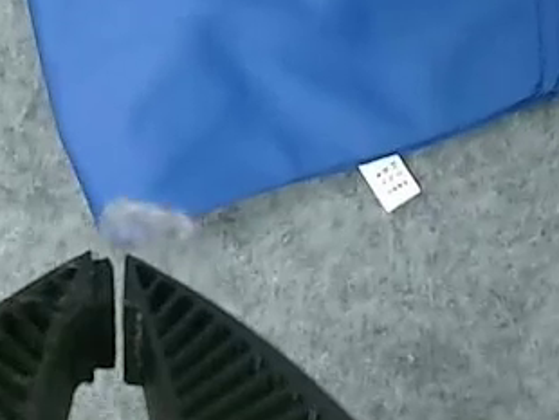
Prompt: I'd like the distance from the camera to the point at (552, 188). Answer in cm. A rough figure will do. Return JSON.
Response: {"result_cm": 30}

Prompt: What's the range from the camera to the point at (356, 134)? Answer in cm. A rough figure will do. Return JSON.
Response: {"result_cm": 27}

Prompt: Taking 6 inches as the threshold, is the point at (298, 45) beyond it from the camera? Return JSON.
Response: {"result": true}

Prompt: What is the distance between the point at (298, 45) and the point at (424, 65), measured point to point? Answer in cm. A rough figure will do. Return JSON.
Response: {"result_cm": 4}

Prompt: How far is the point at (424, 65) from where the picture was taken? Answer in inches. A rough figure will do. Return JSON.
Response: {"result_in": 11}

